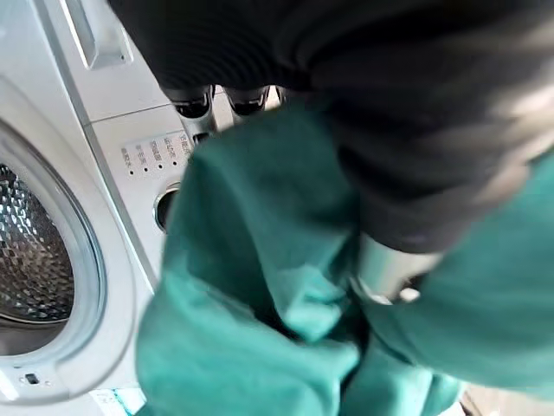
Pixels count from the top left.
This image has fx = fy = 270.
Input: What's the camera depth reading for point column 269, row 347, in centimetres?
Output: 9.7 cm.
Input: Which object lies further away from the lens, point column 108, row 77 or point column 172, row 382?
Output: Point column 108, row 77.
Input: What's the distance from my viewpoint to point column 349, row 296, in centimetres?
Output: 10.5 cm.
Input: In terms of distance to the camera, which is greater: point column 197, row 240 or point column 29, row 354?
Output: Point column 29, row 354.
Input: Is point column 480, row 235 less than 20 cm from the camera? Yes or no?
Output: Yes.
